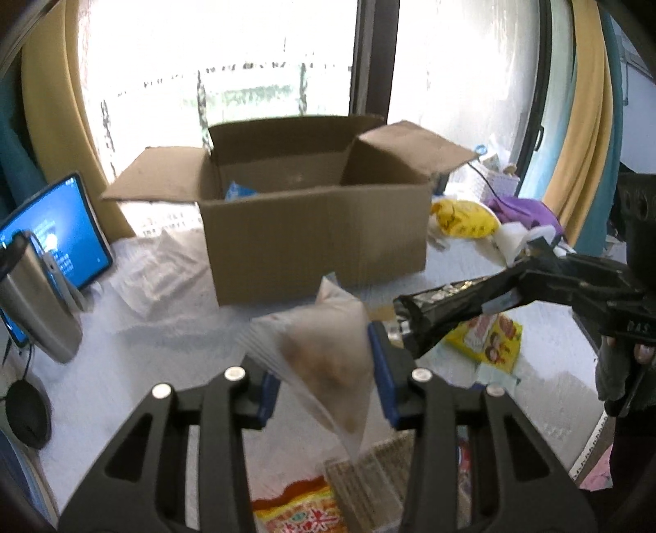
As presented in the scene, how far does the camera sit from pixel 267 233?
23.2cm

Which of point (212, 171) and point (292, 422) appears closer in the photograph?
point (292, 422)

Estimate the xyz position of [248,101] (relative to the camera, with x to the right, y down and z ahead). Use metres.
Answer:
(-0.550, -1.154, 1.441)

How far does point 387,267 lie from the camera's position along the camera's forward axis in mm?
299

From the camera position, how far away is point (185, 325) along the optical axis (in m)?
0.253

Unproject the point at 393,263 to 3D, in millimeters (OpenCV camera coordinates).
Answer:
(82, -2, 300)

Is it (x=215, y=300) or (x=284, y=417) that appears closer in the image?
(x=284, y=417)

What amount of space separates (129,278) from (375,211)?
0.351 m

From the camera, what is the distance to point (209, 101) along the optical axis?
1321 mm

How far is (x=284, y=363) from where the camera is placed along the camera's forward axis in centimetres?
8.1

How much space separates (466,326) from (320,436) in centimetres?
20.2

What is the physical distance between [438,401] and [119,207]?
484 millimetres

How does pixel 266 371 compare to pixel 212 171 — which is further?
pixel 212 171

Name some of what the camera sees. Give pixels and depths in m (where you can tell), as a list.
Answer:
- yellow packet (492, 336): 0.245 m
- orange packet (304, 513)
- clear snack bag (328, 349)
- steel tumbler (37, 304)
- open cardboard box (312, 230): 0.246 m

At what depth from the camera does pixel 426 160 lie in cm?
32.3

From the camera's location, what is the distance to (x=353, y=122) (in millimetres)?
355

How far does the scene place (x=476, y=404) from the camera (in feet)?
0.205

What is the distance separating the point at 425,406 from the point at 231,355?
0.221 metres
